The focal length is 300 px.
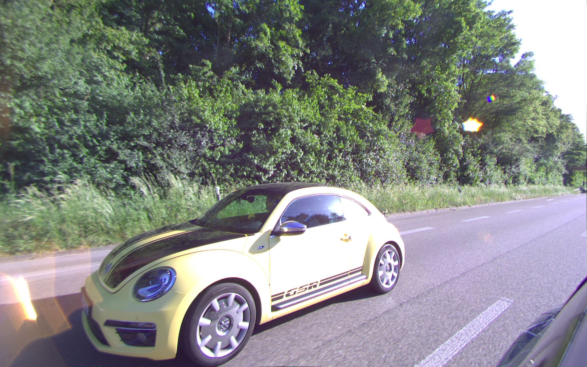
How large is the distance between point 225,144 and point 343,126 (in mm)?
7084

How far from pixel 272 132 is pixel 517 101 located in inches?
1291

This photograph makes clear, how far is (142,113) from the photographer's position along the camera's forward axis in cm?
1056

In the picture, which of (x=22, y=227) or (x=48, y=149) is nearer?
(x=22, y=227)

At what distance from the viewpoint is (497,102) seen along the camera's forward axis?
1339 inches

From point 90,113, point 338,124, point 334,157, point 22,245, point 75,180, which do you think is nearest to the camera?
point 22,245

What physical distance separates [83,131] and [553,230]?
14664mm

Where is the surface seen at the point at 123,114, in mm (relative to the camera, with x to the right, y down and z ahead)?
(-6079, -2299, 11076)

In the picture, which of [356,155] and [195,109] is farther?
[356,155]

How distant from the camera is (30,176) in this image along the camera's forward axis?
807cm

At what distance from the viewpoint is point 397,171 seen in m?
20.0

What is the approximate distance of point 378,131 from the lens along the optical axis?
58.6 ft

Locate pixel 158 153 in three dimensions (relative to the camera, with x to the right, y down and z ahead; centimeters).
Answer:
(-432, -84, 1000)

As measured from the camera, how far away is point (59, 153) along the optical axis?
8.64m

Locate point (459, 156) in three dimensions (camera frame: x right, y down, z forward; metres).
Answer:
(15.79, -2.10, 28.25)

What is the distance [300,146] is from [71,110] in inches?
350

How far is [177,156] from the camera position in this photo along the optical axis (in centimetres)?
1023

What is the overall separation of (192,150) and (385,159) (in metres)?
11.4

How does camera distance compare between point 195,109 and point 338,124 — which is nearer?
point 195,109

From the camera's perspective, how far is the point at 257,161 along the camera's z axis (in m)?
12.0

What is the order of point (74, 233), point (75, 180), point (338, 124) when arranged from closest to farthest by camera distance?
point (74, 233), point (75, 180), point (338, 124)

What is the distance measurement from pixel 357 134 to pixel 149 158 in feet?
34.7

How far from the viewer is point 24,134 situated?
8802 mm
